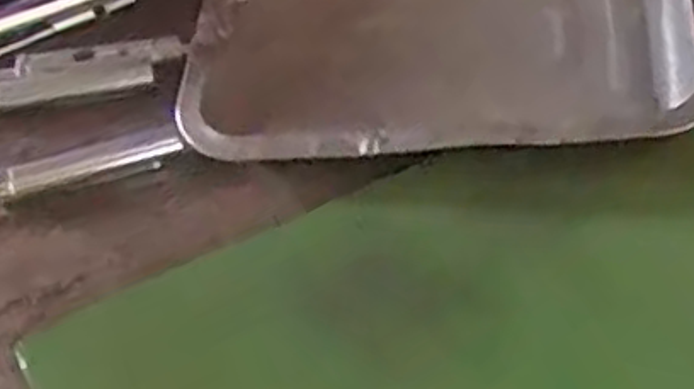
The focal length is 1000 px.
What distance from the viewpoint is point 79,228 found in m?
0.477

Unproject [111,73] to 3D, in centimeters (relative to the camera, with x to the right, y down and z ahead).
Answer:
(-12.5, -6.4, 54.5)

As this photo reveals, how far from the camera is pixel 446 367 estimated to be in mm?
380

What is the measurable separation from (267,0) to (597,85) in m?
0.183

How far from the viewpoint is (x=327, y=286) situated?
406 mm

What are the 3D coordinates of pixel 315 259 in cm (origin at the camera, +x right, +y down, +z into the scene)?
(-1.3, 2.7, 41.8)

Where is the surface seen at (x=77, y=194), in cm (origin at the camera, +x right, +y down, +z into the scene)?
(-12.8, 0.0, 48.6)

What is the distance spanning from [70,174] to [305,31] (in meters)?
0.143

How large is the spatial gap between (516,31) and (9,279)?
0.909 ft

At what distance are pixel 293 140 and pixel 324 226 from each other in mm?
47

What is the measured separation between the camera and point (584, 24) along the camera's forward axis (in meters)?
0.512

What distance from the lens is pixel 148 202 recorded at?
48.0cm

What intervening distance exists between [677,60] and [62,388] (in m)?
0.318

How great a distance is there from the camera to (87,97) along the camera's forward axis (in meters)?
0.541

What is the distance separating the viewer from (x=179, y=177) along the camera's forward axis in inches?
19.07

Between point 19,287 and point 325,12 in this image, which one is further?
point 325,12

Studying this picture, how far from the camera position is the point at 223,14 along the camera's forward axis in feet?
1.761

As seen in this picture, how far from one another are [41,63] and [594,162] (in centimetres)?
30.5

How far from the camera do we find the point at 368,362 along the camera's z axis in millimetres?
382
